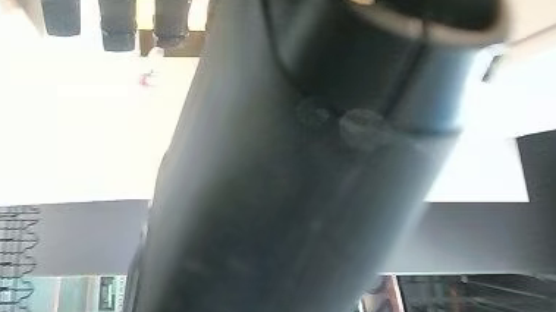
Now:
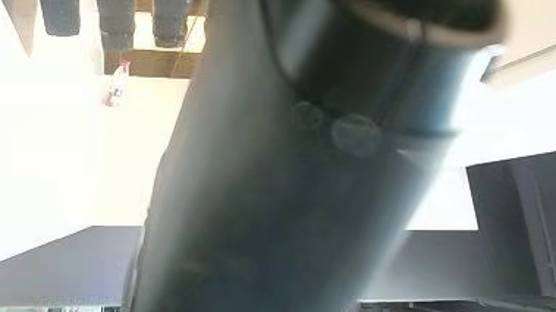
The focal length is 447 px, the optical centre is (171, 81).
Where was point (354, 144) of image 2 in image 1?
on the gripper
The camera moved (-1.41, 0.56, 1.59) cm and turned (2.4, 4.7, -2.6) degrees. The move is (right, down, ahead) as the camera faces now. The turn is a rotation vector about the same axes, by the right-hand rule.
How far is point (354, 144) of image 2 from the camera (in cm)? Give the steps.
Match in image 1: it moves with the camera, so can't triangulate
Depth ~ 5.7 cm
